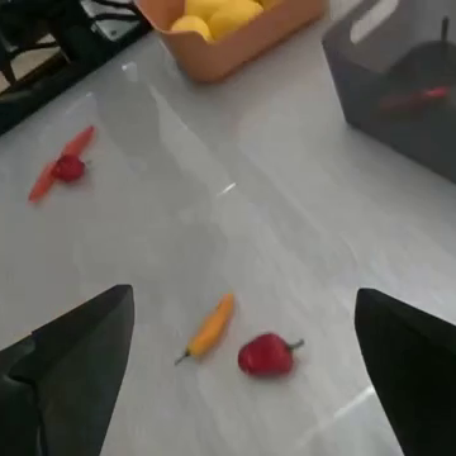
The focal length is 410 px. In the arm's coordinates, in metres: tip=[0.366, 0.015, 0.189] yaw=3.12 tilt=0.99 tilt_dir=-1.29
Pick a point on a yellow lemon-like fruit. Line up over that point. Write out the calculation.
Yellow lemon-like fruit: pixel (223, 24)
Spot straight below the gripper: (349, 411)
Offset right in the image ≈ -0.060 m
Offset up in the image ≈ 0.391 m
Image right, in the arm's axes = (cos(yaw), sin(yaw)) = (cos(3.12), sin(3.12)) = (-1.000, 0.022)
Image up, in the arm's axes = (-sin(yaw), cos(yaw)) = (-0.022, -1.000)
Move = offset right × image right + offset up × image up = -0.060 × (-1.000, 0.022) + 0.391 × (-0.022, -1.000) = (0.051, -0.392) m
Goal = tip + move = (0.366, 0.015) + (0.051, -0.392) = (0.417, -0.377) m
Length of the move = √(0.051² + (-0.392)²) = 0.395 m
Lined up before moving (within 0.02 m)? 0.395 ≥ 0.02, so no
